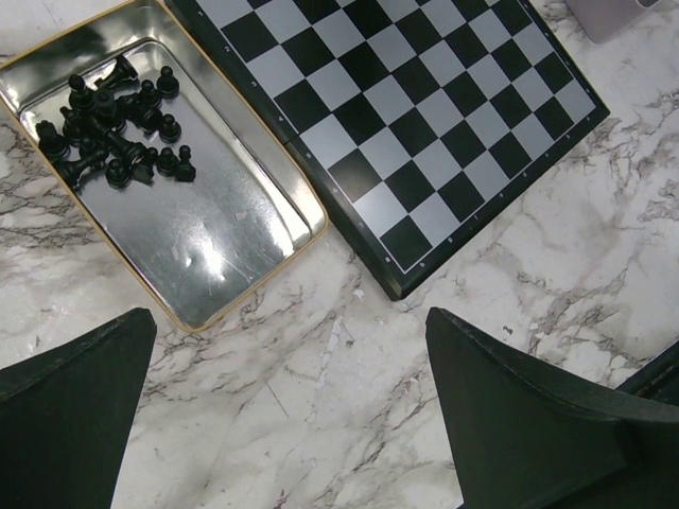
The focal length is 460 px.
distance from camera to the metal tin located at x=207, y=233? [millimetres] 316 mm
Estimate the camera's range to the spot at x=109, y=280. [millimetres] 293 mm
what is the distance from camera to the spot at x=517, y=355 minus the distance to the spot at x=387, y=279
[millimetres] -237 mm
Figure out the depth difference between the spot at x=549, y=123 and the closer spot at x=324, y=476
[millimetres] 95 mm
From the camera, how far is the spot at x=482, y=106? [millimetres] 392 mm
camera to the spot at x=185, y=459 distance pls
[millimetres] 290 mm
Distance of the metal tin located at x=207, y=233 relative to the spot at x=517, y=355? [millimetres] 252 mm
